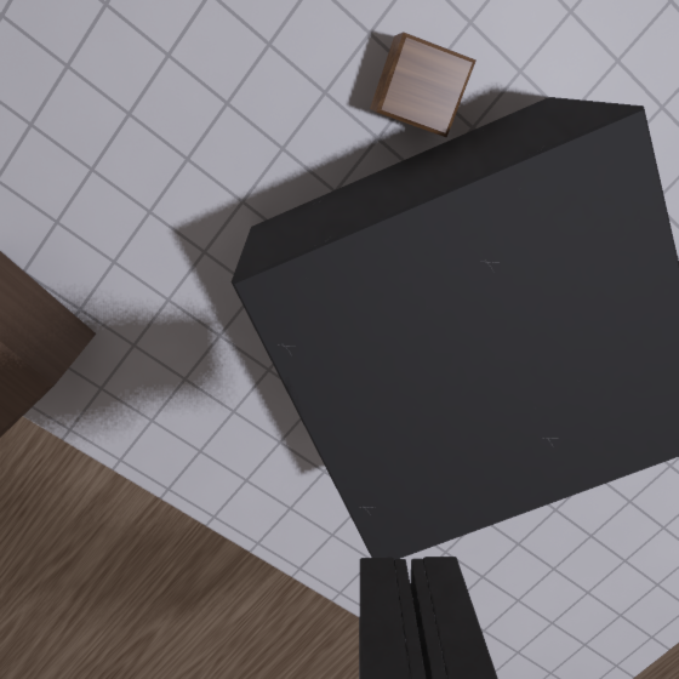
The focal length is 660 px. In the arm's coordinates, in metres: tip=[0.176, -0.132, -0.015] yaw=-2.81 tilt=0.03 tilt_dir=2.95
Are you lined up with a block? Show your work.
Block: pixel (422, 84)
Going straight down, the gripper lands at: (368, 402)
Offset right in the picture ≈ 0.022 m
Offset up in the picture ≈ 0.092 m
Picture right, in the arm's axes = (cos(yaw), sin(yaw)) = (cos(-2.81), sin(-2.81)) = (-0.946, -0.326)
Picture up, in the arm's axes = (-sin(yaw), cos(yaw)) = (0.326, -0.946)
Move = offset right × picture right + offset up × picture up = 0.022 × (-0.946, -0.326) + 0.092 × (0.326, -0.946) = (0.009, -0.094) m
New position = tip + move = (0.176, -0.132) + (0.009, -0.094) = (0.185, -0.226) m
Length of the move = √(0.009² + (-0.094)²) = 0.094 m
Lined up (within 0.02 m)? 0.094 ≥ 0.02, so no
